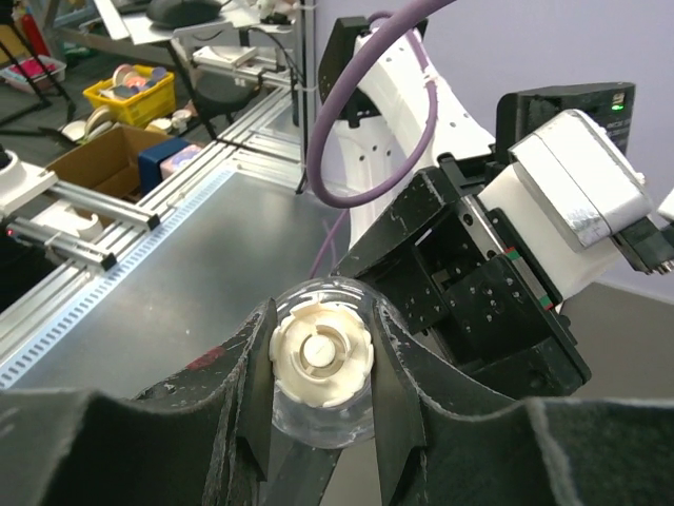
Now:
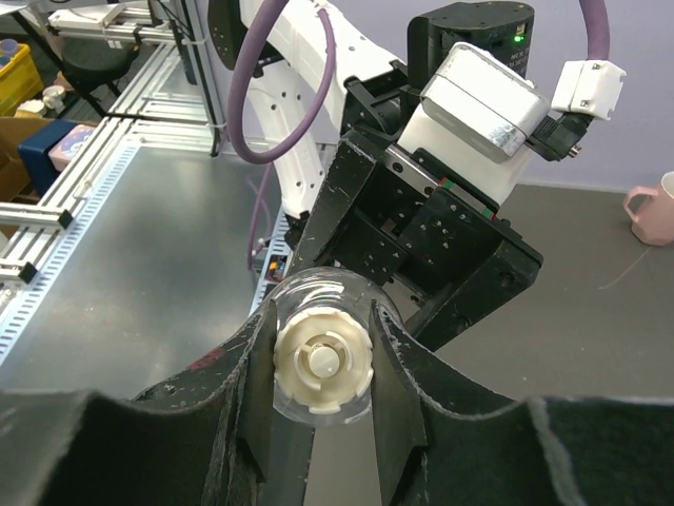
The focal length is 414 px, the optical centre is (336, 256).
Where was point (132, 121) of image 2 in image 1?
[234, 149]
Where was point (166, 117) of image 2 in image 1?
[266, 151]
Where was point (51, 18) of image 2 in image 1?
[195, 54]
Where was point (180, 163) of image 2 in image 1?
[266, 194]
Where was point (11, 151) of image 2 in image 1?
[133, 157]
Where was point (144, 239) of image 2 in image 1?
[215, 256]
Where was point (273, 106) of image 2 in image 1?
[361, 157]
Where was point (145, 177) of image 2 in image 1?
[232, 200]
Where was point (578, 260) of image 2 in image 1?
[665, 386]
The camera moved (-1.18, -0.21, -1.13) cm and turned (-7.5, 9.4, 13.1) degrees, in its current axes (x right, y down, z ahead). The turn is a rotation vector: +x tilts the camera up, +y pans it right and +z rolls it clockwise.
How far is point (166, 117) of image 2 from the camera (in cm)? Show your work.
Match in image 1: (266, 151)
Lens distortion: small
With the camera's turn undone = (266, 151) rotated by (7.5, -9.4, -13.1) degrees = (158, 114)
Disparity in x = 158 - 166 = -8 px, too small to triangulate
Estimated depth ≈ 94.7 cm
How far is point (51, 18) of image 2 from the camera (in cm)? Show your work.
Match in image 1: (195, 54)
Lens distortion: small
With the camera's turn undone = (195, 54) rotated by (7.5, -9.4, -13.1) degrees = (42, 14)
Disparity in x = 42 - 51 = -9 px, too small to triangulate
Estimated depth ≈ 113.7 cm
